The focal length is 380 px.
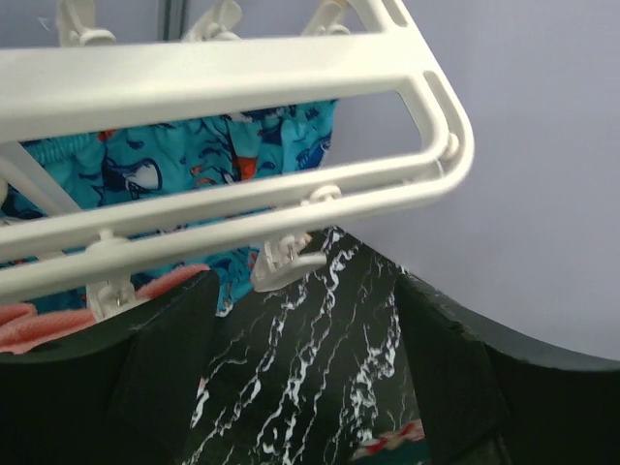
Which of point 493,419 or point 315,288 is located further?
point 315,288

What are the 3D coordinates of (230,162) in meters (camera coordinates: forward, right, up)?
(0.277, -0.060, 0.054)

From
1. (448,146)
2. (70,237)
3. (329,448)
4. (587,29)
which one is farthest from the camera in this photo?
(329,448)

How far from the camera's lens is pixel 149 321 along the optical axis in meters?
0.09

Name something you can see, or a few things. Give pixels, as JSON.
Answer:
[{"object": "small clip", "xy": [286, 262]}]

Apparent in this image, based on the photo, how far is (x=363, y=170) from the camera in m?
0.12

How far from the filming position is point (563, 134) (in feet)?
1.47

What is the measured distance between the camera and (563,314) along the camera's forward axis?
2.177 feet

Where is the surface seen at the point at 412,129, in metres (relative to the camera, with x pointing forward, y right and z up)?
(0.526, 0.141, 0.149)

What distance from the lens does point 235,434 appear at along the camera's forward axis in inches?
19.68

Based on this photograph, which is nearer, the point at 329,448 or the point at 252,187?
the point at 252,187

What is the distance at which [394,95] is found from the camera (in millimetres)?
500

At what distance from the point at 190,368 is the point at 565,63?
1.552 ft

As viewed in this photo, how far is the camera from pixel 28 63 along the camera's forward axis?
102 mm

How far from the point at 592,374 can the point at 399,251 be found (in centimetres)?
68.6

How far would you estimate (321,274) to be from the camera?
2.209ft

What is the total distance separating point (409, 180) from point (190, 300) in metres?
0.09

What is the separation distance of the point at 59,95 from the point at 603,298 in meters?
0.75
